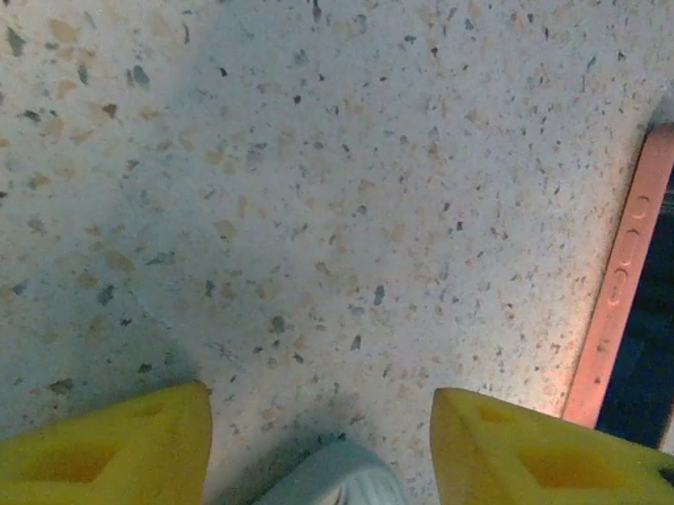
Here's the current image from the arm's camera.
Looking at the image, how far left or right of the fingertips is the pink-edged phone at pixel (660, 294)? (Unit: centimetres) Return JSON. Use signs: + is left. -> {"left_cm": -12.4}
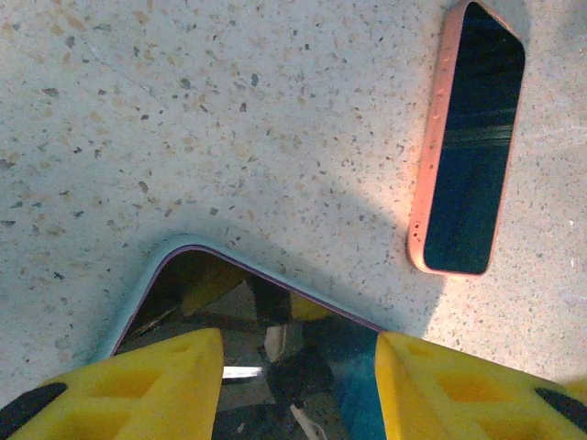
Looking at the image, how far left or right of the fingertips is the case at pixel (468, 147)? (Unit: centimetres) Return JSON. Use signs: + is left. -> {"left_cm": -9.4}
